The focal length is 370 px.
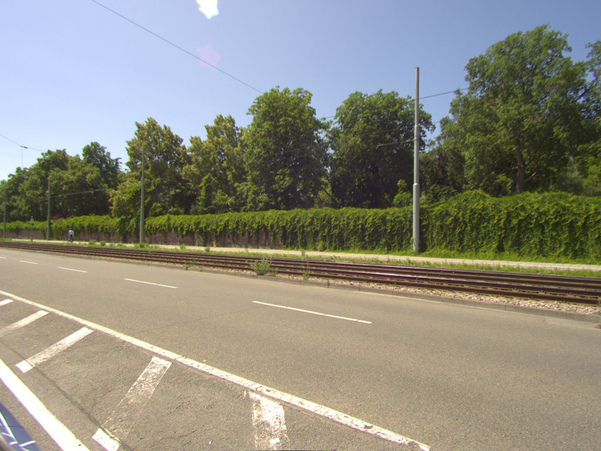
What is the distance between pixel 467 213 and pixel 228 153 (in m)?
30.4

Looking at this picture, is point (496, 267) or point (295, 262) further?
point (295, 262)

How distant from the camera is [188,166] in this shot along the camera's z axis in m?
48.1

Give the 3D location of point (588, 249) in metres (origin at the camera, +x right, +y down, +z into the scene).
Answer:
(12.57, 1.00, 16.60)

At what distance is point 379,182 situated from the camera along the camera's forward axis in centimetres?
3230

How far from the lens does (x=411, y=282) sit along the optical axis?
10.7m

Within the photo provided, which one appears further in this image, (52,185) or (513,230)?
(52,185)

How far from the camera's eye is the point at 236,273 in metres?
14.2

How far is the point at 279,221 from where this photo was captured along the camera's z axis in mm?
28333

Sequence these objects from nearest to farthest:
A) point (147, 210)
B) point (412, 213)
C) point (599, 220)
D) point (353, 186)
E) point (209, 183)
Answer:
point (599, 220) → point (412, 213) → point (353, 186) → point (209, 183) → point (147, 210)

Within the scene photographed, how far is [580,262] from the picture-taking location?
1654cm

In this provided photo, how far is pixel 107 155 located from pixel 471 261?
72.0m

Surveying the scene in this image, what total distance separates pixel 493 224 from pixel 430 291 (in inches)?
425

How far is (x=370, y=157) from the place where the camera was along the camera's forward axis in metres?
33.5

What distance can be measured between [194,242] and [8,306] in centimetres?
2865

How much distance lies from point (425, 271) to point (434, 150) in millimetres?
29284

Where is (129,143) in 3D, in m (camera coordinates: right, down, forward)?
(-21.56, -10.04, 46.76)

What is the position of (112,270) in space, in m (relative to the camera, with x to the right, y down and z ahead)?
(-7.74, 1.79, 15.34)

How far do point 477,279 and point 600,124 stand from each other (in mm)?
15701

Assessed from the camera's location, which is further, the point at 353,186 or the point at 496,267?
the point at 353,186

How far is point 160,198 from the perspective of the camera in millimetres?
43490

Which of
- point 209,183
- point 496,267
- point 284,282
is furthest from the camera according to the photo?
point 209,183

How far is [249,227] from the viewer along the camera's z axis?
30.4 meters
